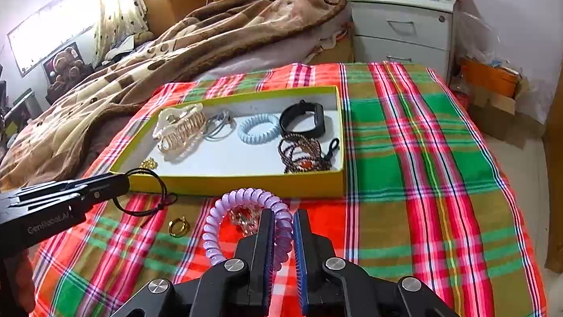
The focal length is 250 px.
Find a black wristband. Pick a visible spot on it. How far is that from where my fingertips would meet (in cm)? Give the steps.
Where the fingertips would meet: pixel (283, 222), depth ≈ 12.9 cm
Black wristband: pixel (302, 107), depth ≈ 30.8 cm
Ahead = object depth − fingertip depth = 30.8 − 12.9 = 17.9 cm
Right of the fingertips ≈ 2.5 cm
Down from the fingertips ≈ -9.7 cm
Distance = √(ahead² + right² + down²) = √(17.9² + 2.5² + (-9.7)²) = 20.5 cm
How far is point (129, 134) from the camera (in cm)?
38.5
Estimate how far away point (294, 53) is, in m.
0.727
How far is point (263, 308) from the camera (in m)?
0.061
